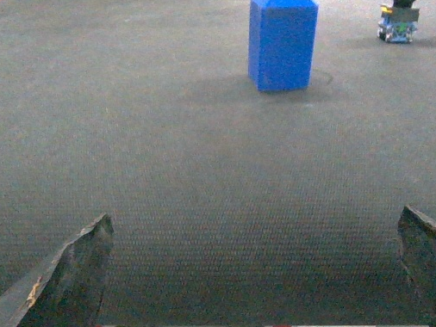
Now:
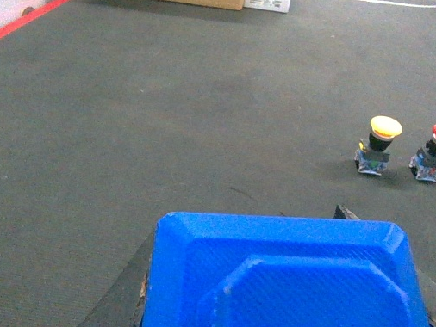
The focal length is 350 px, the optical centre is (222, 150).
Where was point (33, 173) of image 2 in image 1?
[4, 70]
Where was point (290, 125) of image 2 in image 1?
hidden
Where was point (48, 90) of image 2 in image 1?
[19, 28]
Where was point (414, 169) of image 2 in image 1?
out of view
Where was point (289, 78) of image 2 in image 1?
hidden
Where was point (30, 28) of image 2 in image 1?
out of view
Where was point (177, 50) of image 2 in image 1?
[159, 2]
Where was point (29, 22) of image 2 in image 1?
out of view
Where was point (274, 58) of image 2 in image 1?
hidden
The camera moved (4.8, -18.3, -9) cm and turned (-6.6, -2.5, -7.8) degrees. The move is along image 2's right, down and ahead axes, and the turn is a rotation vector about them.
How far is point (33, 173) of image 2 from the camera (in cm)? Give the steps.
Match in image 1: (4, 70)
Lens distortion: small
Corrected for the turn = (4, 70) rotated by (6.6, 2.5, 7.8) degrees = (32, 0)
Disparity in y = 0 - 173 = -173 px
Pixels from centre = 0 - 150 = -150 px
Depth = (focal length * move down - pixels from centre * move ahead) / disparity = (350 * (-18.3) - (-150) * (-9)) / (-173) = (-6405 - 1350) / (-173) = -7755 / (-173) = 44.8 cm
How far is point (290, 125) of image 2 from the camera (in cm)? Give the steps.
Match in image 1: hidden, so can't triangulate
Depth ≈ 57.7 cm
